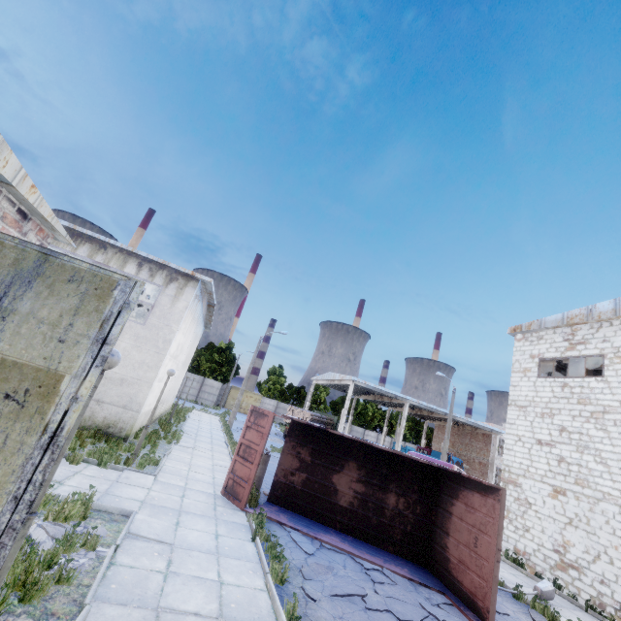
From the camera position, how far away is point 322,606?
6.22 meters

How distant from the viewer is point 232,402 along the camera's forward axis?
177 feet

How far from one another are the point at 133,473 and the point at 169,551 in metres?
4.34

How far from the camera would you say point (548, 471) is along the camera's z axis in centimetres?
1374

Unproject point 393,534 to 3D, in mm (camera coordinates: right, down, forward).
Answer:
(2701, 7282, 10109)

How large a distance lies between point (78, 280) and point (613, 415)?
1759 cm

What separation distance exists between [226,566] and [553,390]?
51.8 feet

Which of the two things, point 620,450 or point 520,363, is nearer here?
point 620,450

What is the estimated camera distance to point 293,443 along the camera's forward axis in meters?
11.7

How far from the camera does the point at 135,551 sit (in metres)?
6.08

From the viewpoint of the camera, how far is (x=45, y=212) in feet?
15.5

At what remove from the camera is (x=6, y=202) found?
429 cm

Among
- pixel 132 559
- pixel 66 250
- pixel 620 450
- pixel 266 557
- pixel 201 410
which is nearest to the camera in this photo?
pixel 132 559

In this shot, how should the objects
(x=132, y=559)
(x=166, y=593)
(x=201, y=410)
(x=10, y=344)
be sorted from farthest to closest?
(x=201, y=410) → (x=132, y=559) → (x=166, y=593) → (x=10, y=344)

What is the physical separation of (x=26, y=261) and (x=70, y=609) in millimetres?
5199

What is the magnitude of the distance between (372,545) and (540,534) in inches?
336

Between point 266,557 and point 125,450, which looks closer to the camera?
point 266,557

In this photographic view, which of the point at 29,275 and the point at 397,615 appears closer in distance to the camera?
the point at 29,275

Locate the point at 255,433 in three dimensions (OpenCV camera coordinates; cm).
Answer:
(-189, 423, 1070)

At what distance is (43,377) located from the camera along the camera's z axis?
1.99 metres

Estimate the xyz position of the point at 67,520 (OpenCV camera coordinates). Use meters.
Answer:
(-4.94, 4.27, 6.31)

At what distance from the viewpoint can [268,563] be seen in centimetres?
723

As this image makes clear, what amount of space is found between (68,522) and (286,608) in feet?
15.2
